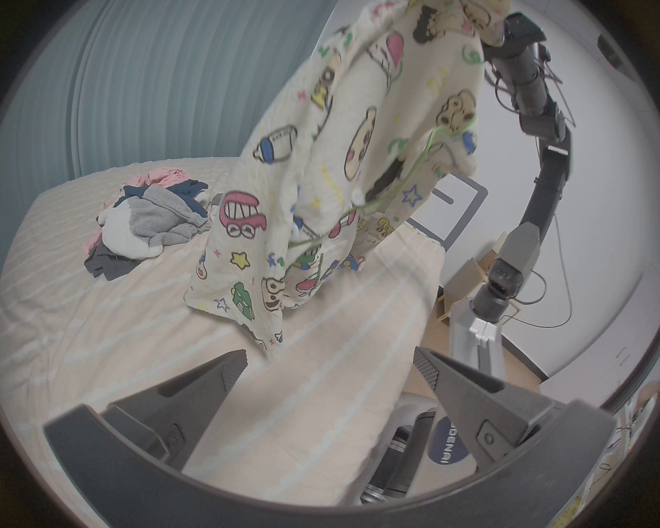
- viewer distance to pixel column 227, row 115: 97.6 cm.
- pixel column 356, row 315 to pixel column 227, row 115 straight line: 158.8 cm.
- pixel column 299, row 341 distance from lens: 29.5 cm.
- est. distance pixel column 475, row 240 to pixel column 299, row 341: 124.3 cm.
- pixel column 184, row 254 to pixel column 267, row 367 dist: 30.9 cm.
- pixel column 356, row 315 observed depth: 38.5 cm.
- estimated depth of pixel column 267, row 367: 24.4 cm.
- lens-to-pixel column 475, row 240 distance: 95.7 cm.
